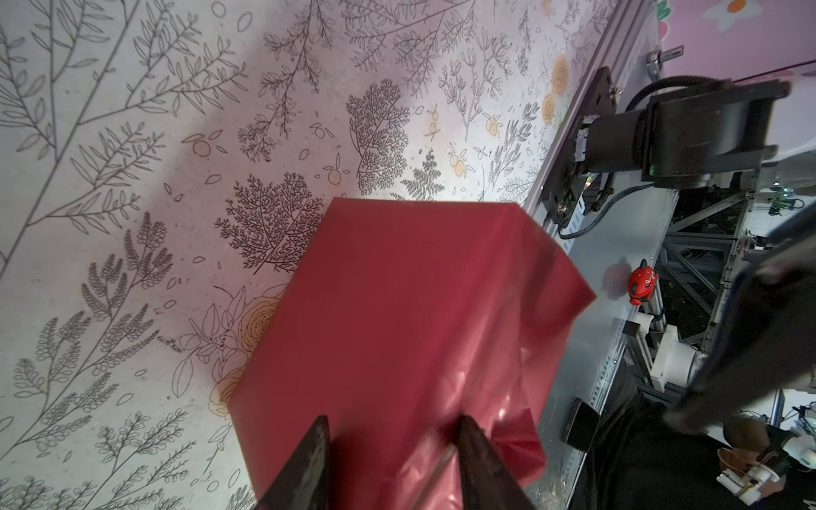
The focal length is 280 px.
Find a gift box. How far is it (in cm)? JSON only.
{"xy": [434, 300], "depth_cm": 9.2}
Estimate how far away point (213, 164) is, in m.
0.148
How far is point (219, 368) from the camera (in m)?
0.166
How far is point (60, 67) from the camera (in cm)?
11.3
